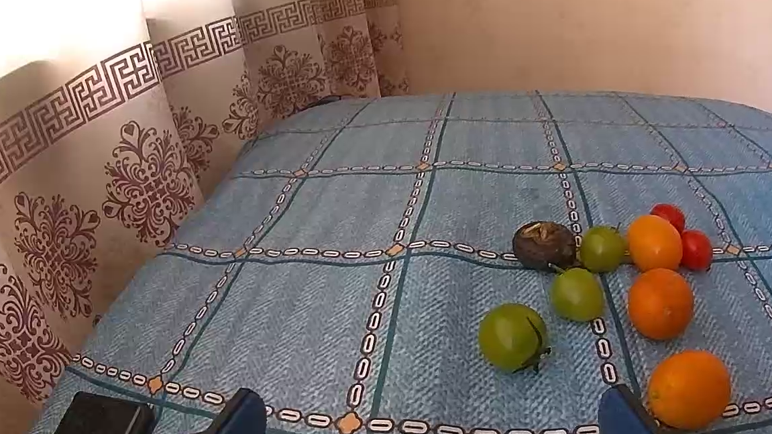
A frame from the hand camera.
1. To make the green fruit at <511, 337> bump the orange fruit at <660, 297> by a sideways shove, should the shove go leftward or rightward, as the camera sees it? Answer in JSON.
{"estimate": "rightward"}
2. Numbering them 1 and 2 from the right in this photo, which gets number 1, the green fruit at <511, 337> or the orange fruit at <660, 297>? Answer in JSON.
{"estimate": "the orange fruit"}
